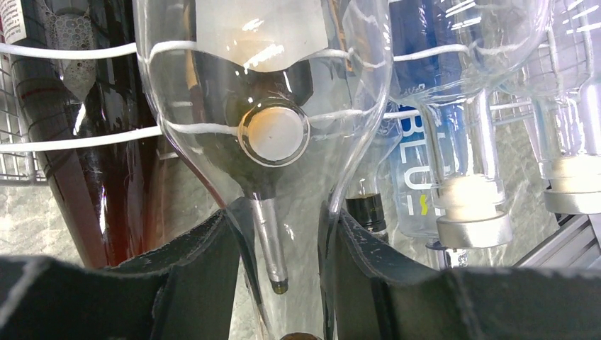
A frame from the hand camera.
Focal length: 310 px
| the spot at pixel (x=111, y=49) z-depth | 13.9 centimeters |
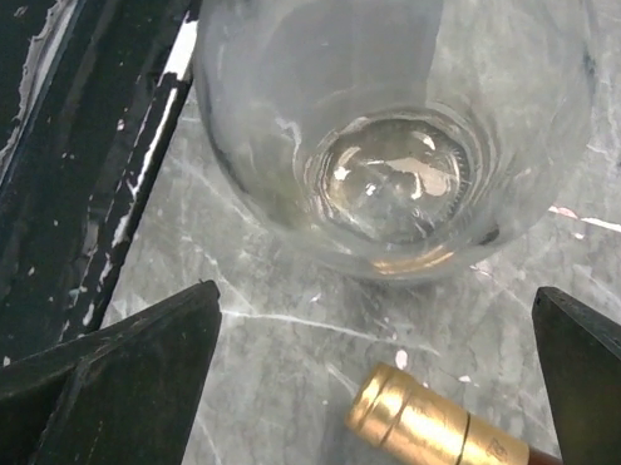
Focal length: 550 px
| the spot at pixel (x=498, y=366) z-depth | 22.8 centimeters |
